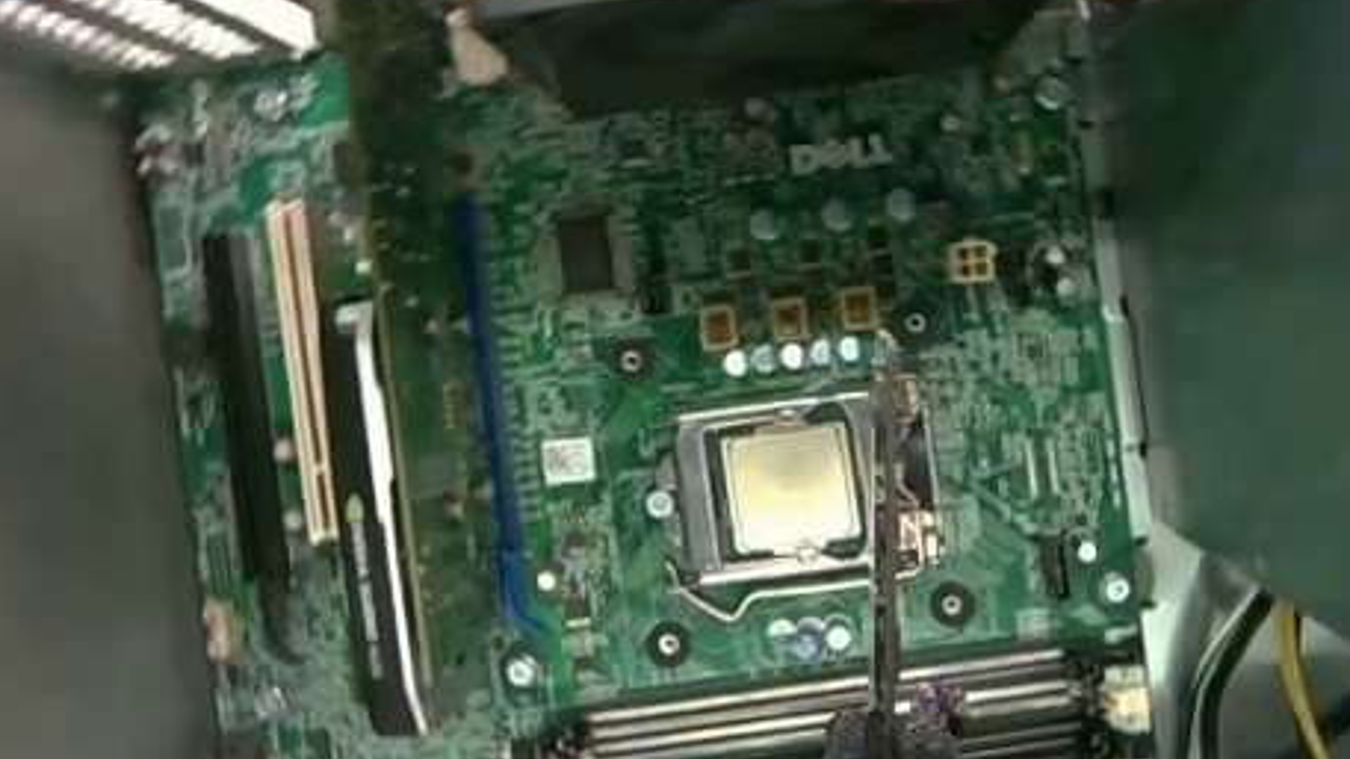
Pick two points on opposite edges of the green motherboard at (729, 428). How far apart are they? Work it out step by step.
Physical size ≈ 24.6 cm
Endpoints: (189, 483), (1118, 389)
Apparent size = √((1118 − 189)² + (483 − 389)²) = 934 px
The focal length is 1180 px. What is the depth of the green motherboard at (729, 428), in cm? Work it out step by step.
Distance = focal length × physical size / apparent size = 1180 × 24.6 / 934 = 31.1 cm
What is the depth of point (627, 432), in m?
0.308
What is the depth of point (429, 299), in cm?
26.2
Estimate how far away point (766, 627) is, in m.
0.309
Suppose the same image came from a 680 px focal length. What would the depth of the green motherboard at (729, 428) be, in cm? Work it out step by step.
Distance = focal length × physical size / apparent size = 680 × 24.6 / 934 = 17.9 cm
